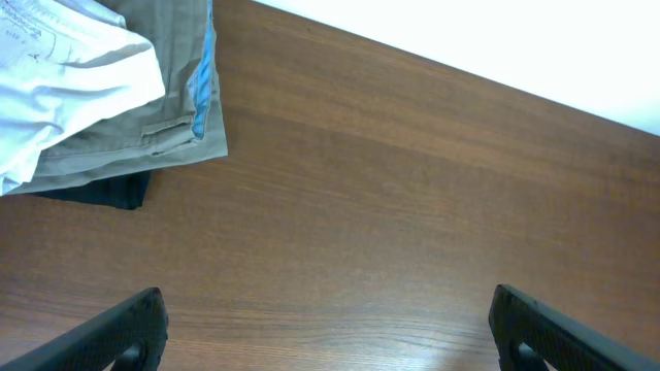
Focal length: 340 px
The khaki-grey folded garment located at (155,139) on the left side of the tool?
Yes.
How much reach is still needed along the approach axis to get level with the khaki-grey folded garment located at (155,139)?
Approximately 25.6 cm.
